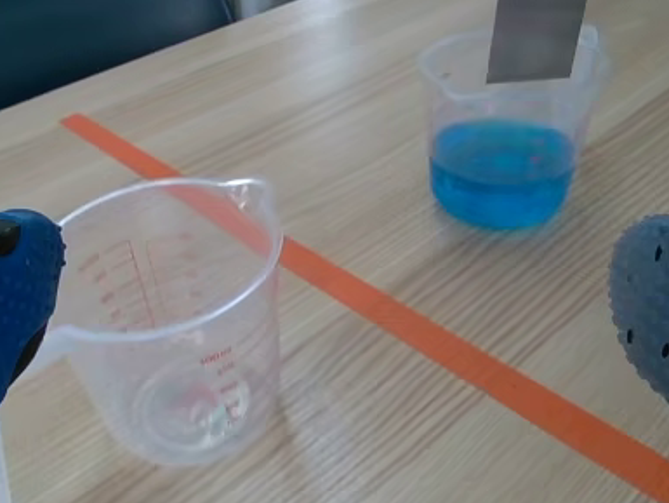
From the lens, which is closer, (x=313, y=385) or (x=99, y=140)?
(x=313, y=385)

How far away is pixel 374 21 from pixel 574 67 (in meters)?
0.349

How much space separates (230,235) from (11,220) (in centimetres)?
17.8

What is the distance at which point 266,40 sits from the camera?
2.154 feet

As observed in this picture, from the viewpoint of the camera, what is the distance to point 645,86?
0.531m

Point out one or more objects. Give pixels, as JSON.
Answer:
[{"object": "empty cup", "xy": [171, 328]}]

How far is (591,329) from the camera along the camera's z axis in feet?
1.064

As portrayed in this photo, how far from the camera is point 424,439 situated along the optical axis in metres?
0.277

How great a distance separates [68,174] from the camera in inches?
18.24

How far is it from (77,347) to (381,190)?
25.5 centimetres

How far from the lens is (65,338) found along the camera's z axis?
208mm

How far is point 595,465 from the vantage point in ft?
0.872

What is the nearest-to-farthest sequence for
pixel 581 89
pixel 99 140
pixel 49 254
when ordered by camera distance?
pixel 49 254
pixel 581 89
pixel 99 140

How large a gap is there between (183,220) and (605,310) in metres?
0.202

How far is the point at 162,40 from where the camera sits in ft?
2.318

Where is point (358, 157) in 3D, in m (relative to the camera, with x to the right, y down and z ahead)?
(0.016, -0.063, 0.463)

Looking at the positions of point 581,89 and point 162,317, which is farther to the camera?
point 581,89

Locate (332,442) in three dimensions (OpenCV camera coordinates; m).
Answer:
(-0.001, 0.077, 0.277)
